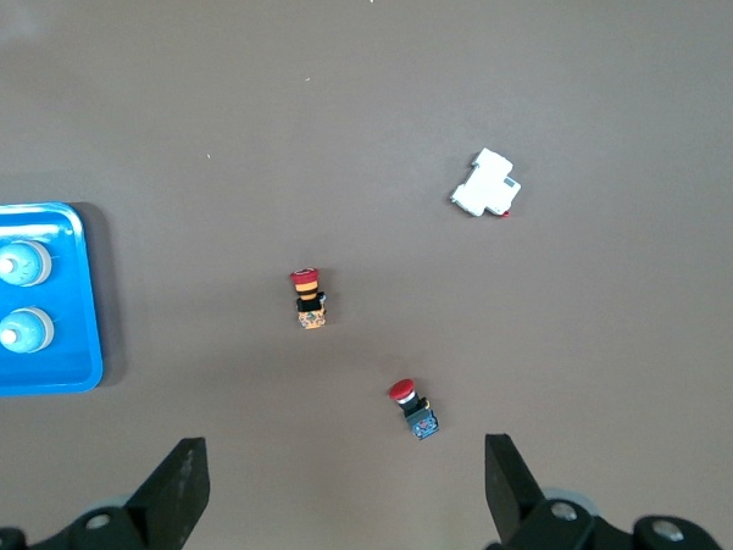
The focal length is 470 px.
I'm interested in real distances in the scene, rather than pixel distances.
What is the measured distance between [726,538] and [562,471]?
0.262 metres

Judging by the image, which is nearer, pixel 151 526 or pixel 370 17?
pixel 151 526

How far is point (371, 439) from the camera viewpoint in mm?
685

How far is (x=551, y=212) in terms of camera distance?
62.4 centimetres

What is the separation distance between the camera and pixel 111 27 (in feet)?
2.038

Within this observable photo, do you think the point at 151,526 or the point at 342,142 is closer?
the point at 151,526

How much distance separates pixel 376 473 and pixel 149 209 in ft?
1.628

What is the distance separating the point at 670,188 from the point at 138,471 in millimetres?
856

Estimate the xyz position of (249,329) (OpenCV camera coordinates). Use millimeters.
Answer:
(-165, 78, 671)

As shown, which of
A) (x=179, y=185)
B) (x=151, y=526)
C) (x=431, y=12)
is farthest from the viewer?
(x=179, y=185)

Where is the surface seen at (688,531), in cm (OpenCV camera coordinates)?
(6.5, 5.1, 9.3)

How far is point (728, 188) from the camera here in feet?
1.987

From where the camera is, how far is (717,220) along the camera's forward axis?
0.612 m

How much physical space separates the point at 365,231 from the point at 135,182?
1.055 ft

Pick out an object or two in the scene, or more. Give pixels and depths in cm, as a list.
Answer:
- bells (21, 264): 62.8 cm

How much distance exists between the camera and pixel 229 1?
0.609 metres

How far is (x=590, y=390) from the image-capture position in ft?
2.152

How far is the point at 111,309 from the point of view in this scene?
67.8 cm
